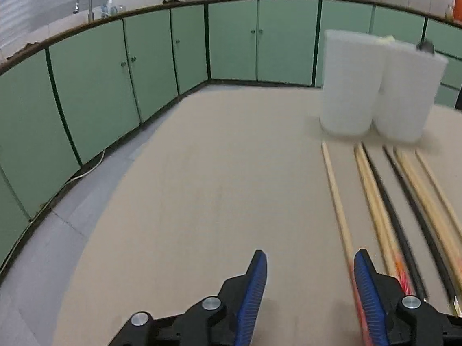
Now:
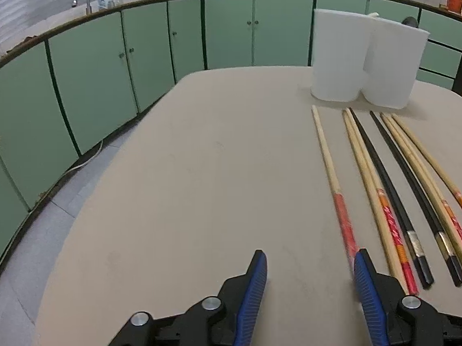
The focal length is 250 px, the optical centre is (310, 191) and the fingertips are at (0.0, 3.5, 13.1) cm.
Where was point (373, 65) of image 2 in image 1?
[387, 95]
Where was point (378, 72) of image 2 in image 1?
[392, 103]
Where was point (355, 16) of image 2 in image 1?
[369, 42]
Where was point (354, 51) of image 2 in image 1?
[368, 82]
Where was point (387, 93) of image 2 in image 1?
[401, 126]
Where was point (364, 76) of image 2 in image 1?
[377, 106]
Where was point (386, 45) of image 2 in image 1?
[401, 75]
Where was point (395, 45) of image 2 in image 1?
[410, 75]
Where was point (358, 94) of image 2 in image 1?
[370, 126]
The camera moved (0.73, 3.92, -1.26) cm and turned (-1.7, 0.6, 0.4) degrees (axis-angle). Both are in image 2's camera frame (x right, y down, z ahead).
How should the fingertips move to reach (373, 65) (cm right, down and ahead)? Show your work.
Match in image 1: (387, 95)
Lens distortion: too large to triangulate
Depth ≈ 28.4 cm
Right of the camera ≈ 8.2 cm
Down from the camera ≈ -16.2 cm
From the fingertips = (right, down, depth) − fingertips = (8.2, -16.2, 28.4) − (0.0, 3.5, 13.1) = (8.2, -19.7, 15.3) cm
Would the fingertips close on that exact spot? no
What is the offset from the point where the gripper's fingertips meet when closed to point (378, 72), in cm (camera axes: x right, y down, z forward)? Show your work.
Match in image 1: (392, 103)
Lens distortion: too large to triangulate
Depth ≈ 29.0 cm
Right of the camera ≈ 8.8 cm
Down from the camera ≈ -15.5 cm
From the fingertips = (right, down, depth) − fingertips = (8.8, -15.5, 29.0) − (0.0, 3.5, 13.1) = (8.8, -19.0, 15.9) cm
Would the fingertips close on that exact spot? no
